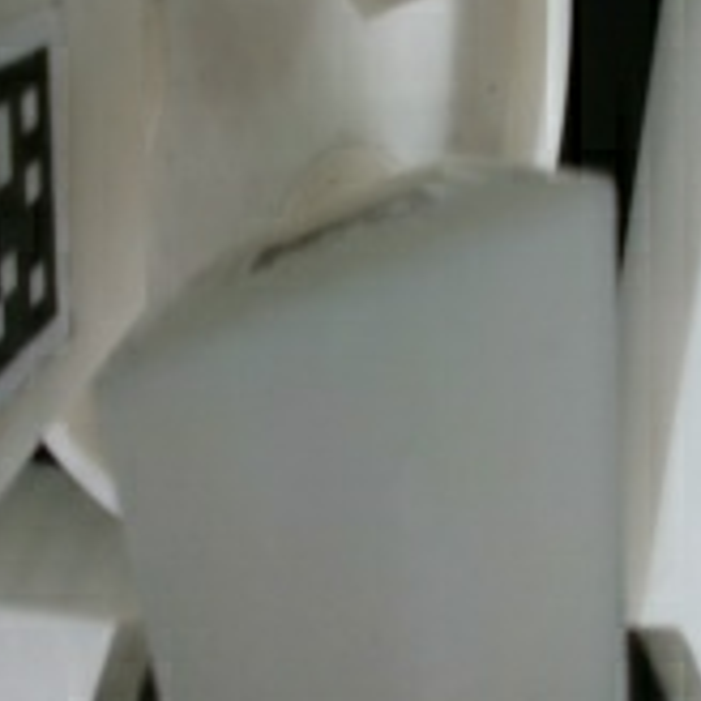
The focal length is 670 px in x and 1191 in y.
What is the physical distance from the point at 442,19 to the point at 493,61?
0.01 m

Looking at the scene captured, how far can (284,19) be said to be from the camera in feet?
0.42

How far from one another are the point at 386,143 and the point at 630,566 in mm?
65

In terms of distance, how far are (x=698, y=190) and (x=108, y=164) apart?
0.312ft

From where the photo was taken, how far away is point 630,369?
13.3cm

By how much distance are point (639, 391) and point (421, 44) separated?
0.183 ft

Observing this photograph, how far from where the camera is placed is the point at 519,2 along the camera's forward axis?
0.12 meters

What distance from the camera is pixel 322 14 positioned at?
0.417 feet

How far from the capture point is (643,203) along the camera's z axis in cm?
13.1

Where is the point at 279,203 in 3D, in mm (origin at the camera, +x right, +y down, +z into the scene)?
(-14, -17, 135)

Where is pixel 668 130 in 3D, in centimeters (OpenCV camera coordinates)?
(5.8, -2.2, 12.2)

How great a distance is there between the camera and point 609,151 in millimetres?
134

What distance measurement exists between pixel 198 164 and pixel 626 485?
0.09 meters

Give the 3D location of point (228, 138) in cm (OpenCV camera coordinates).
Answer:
(-2.4, -2.4, 13.4)

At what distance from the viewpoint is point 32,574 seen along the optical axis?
5.23 inches

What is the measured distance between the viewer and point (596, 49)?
13.0cm

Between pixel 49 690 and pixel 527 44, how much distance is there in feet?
0.38

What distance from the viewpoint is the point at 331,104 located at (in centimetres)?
13.1
